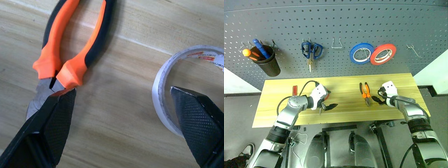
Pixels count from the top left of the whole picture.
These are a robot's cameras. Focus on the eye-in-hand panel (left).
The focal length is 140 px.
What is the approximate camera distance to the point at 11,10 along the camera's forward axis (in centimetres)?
14.5

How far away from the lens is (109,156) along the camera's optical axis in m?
0.13

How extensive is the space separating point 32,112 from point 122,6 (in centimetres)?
13.4

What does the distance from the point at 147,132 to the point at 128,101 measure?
35mm

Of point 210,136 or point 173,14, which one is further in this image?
point 173,14

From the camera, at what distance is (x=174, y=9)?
0.479 ft

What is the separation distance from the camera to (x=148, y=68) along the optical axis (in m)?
0.14

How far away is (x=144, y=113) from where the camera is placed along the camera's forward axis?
13.4cm

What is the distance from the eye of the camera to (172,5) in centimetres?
14.6

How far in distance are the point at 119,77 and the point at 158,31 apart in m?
0.07

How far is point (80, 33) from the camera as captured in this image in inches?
5.43

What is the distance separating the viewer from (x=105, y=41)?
0.433ft

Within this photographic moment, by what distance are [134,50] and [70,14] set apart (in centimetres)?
7.3

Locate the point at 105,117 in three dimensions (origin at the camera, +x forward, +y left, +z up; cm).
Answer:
(13.3, 0.4, -3.2)

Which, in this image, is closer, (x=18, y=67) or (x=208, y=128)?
(x=208, y=128)

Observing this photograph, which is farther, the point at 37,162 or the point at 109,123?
the point at 109,123

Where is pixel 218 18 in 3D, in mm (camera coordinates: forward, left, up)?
(145, -117, 69)
